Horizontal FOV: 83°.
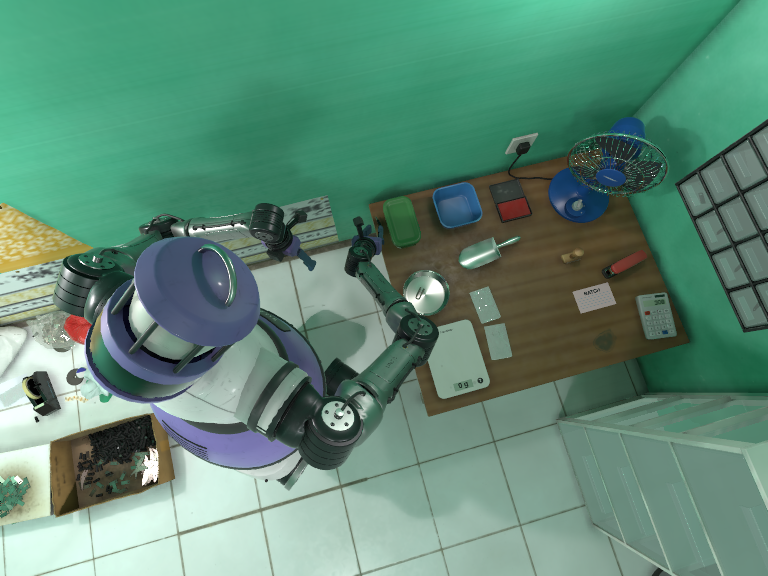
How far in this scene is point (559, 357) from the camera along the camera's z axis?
1.380m

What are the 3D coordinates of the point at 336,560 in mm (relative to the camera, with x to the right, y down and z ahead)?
(-170, 973, 1536)

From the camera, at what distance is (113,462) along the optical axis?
5.231 ft

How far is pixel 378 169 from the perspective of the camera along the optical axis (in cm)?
130.0

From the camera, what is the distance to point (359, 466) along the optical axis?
1611 millimetres

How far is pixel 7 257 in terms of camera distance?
121.6 centimetres

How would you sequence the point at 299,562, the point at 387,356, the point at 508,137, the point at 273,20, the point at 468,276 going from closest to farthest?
the point at 273,20, the point at 387,356, the point at 508,137, the point at 468,276, the point at 299,562

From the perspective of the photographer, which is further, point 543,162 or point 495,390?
point 543,162

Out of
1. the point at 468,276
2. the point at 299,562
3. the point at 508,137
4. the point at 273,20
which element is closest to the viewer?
the point at 273,20

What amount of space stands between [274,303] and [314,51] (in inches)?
43.96

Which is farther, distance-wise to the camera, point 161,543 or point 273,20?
point 161,543

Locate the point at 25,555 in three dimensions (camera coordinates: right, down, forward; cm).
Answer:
(-126.9, 94.7, 152.3)

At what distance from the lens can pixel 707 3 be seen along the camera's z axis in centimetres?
97.2

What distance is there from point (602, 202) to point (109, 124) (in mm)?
1444

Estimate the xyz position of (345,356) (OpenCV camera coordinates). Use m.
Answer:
(-0.153, 0.271, 1.705)

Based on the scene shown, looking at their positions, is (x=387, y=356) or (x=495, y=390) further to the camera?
(x=495, y=390)

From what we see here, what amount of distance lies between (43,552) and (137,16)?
5.942ft

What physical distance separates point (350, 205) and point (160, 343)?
1076 millimetres

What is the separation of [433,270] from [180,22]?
3.191 feet

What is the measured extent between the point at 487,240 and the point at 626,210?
0.518 metres

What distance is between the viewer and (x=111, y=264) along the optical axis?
0.794 metres

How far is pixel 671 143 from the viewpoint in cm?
128.6

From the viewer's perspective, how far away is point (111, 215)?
1.154m
